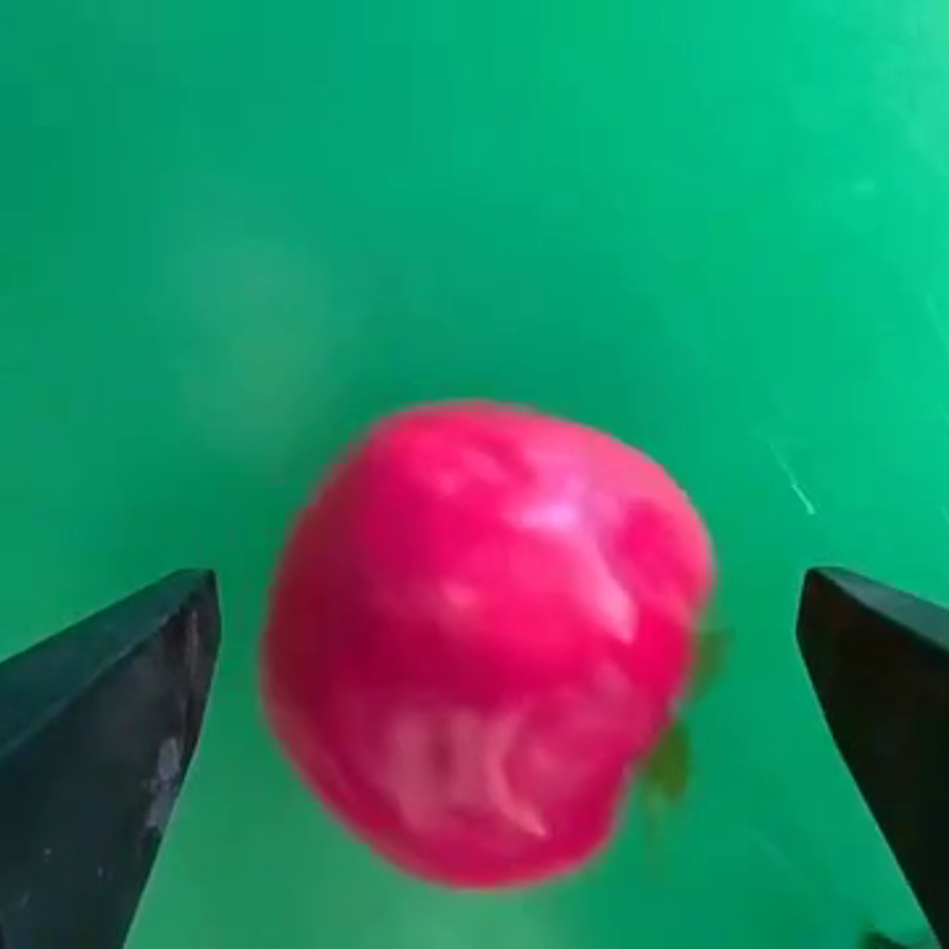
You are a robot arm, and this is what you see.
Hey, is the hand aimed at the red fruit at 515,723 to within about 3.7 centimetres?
yes

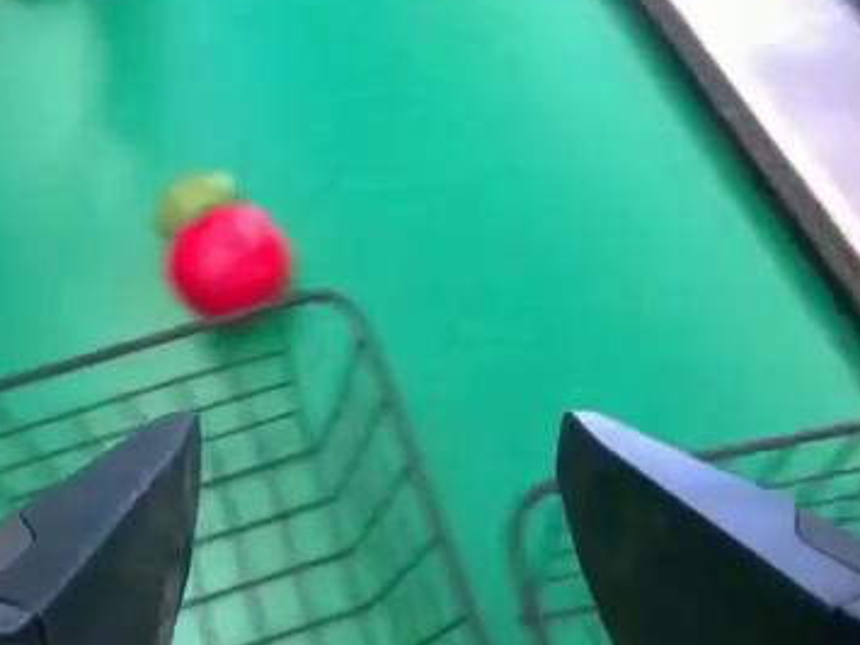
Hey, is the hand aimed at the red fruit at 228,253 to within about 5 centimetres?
no

